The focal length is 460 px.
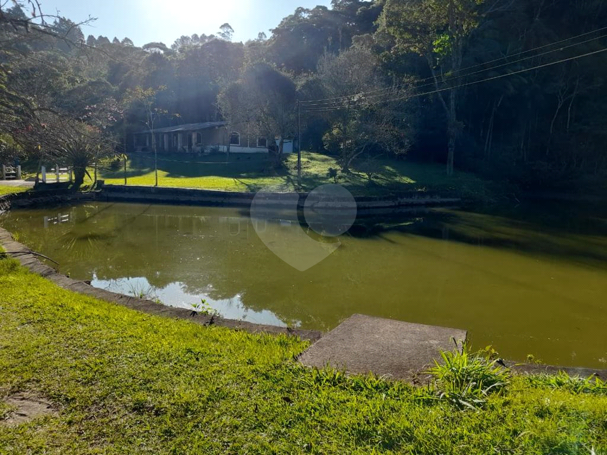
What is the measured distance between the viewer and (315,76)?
30.6 meters

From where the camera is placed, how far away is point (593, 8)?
28234 mm

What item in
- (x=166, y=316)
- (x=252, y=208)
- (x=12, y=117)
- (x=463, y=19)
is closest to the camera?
(x=166, y=316)

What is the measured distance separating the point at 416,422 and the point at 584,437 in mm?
961

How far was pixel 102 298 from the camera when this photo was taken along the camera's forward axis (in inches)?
233

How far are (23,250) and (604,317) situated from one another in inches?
397

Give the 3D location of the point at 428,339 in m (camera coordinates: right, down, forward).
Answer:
(1.25, 1.12, 4.63)

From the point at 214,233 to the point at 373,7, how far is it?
35.9 metres

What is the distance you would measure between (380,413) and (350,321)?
6.96ft

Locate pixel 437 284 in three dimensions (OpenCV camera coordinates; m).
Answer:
(2.75, 1.16, 9.53)

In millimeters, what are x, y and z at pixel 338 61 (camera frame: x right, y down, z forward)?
(2109, -9943, 27734)

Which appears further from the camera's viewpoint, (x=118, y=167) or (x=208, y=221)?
(x=118, y=167)

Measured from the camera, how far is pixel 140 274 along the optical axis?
9609 mm

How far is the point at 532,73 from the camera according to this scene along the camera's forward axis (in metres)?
29.4

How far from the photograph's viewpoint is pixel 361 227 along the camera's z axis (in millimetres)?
16781

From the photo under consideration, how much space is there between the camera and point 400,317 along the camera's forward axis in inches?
292

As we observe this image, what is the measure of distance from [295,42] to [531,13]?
2222 cm

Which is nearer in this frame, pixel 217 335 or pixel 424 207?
pixel 217 335

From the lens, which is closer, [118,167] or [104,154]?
[104,154]

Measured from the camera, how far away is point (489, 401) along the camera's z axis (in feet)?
10.7

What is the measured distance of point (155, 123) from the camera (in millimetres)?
44594

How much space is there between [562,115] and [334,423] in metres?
35.3

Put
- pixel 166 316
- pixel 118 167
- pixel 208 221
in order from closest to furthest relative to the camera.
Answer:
pixel 166 316, pixel 208 221, pixel 118 167
